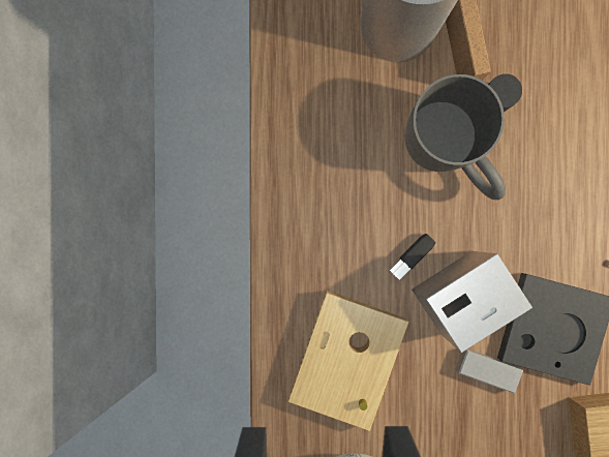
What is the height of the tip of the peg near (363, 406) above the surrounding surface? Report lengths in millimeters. 9 mm.
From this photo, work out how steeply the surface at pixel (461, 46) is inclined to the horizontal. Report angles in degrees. 90 degrees.
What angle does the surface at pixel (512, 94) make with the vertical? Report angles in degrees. 90 degrees.
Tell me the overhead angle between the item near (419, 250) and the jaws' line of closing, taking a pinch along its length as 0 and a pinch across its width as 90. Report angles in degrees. 46 degrees.
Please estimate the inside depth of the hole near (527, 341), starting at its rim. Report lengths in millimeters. 8 mm.
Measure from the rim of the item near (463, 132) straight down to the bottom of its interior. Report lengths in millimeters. 61 mm.
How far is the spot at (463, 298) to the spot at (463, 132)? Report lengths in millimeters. 153 mm.
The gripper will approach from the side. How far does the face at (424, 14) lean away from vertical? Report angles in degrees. 1 degree.
